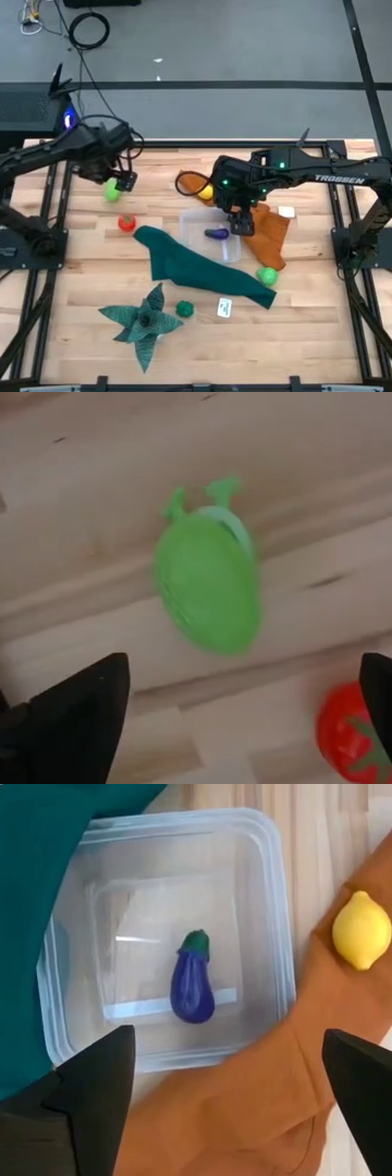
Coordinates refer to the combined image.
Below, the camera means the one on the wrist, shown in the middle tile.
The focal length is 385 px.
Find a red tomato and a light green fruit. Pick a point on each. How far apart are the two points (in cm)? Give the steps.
Red tomato: pixel (358, 737), depth ≈ 18.5 cm
Light green fruit: pixel (207, 588), depth ≈ 17.7 cm
Gap in the image plane ≈ 10.2 cm
Depth gap = 18.5 - 17.7 = 0.8 cm
Distance = √(gap in the image plane² + depth gap²) = √(10.2² + 0.8²) = 10.2 cm
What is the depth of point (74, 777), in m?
0.074
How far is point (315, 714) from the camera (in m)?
0.233
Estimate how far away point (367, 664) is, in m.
0.104
